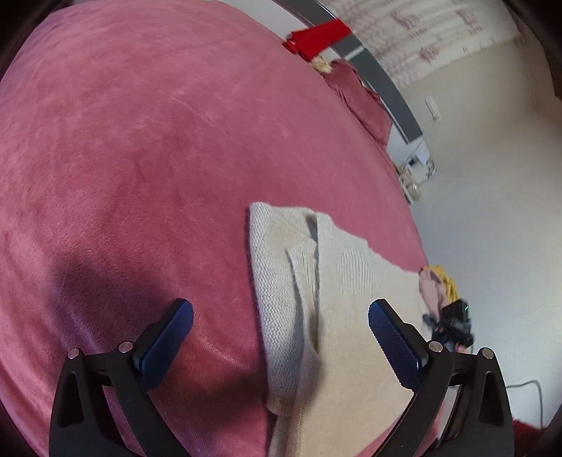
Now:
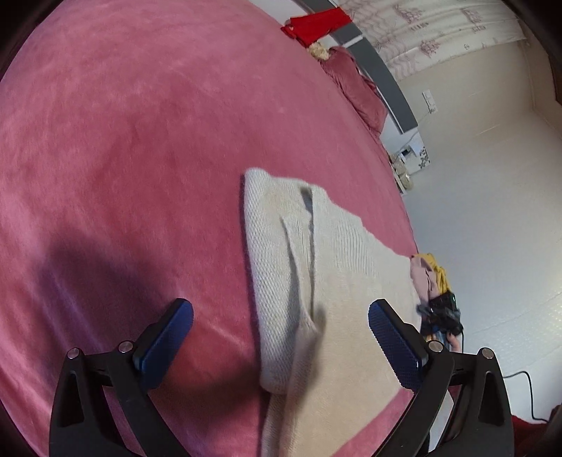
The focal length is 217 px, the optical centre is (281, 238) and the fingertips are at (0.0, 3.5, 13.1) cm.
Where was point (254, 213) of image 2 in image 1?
[260, 248]
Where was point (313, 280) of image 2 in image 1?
[318, 310]
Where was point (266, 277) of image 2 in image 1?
[272, 309]
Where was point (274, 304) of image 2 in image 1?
[280, 335]
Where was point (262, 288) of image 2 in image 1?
[268, 320]
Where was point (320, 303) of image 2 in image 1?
[325, 331]
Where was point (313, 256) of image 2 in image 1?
[318, 285]
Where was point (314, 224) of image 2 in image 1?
[319, 252]
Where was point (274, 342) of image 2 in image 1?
[281, 371]
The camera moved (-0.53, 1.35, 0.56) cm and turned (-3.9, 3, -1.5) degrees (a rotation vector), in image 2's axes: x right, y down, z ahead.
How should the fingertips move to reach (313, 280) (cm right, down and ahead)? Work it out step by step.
Same point in image 1: (318, 310)
Lens distortion: too large to triangulate
Estimated depth ≈ 17.7 cm
Right of the camera = (x - centre x) × depth / focal length = (313 - 281) × 17.7 / 217 = 2.6 cm
Down from the camera = (y - centre y) × depth / focal length = (280 - 238) × 17.7 / 217 = 3.4 cm
Offset = (right, down, depth) - fingertips = (2.6, 3.4, 17.7) - (0.0, 3.5, 13.1) = (2.6, -0.1, 4.6) cm
Between the fingers? no
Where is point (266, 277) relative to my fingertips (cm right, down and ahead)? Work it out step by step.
Same point in image 1: (272, 309)
Lens distortion: too large to triangulate
Estimated depth ≈ 15.2 cm
Right of the camera = (x - centre x) × depth / focal length = (266 - 281) × 15.2 / 217 = -1.1 cm
Down from the camera = (y - centre y) × depth / focal length = (277 - 238) × 15.2 / 217 = 2.7 cm
Offset = (right, down, depth) - fingertips = (-1.1, 2.7, 15.2) - (0.0, 3.5, 13.1) = (-1.1, -0.8, 2.1) cm
Between the fingers? no
